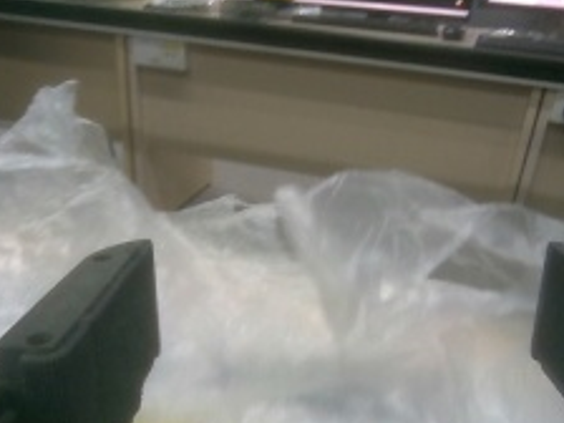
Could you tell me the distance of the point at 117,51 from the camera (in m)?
1.673

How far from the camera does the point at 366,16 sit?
5.803 ft

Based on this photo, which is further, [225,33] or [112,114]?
[112,114]

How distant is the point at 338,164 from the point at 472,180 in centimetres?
39.5

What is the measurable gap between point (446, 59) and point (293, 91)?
0.627 metres

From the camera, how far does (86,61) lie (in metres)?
1.725

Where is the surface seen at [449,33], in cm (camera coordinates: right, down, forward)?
(47.4, -50.1, 155.6)

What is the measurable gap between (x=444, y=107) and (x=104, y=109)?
1.057m

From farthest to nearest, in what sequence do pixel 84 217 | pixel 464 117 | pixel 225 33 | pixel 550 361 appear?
pixel 464 117 > pixel 225 33 > pixel 84 217 > pixel 550 361

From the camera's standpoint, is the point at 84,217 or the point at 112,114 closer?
the point at 84,217

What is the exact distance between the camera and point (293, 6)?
1.765m

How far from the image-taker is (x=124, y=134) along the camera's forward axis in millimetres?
1812

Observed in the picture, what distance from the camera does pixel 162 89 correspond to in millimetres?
1748

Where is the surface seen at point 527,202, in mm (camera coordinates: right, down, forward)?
(696, -25, 1533)

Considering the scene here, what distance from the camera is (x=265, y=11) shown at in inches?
65.81

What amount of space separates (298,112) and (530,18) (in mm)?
750

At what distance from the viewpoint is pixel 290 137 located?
169.0cm

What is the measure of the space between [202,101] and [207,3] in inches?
12.52

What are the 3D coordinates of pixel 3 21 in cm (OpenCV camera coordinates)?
(-85.9, -58.7, 173.6)

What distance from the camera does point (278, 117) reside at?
65.96 inches

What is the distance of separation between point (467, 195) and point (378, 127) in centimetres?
32.8

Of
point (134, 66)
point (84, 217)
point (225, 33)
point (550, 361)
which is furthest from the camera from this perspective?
point (134, 66)

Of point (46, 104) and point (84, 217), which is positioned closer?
point (84, 217)
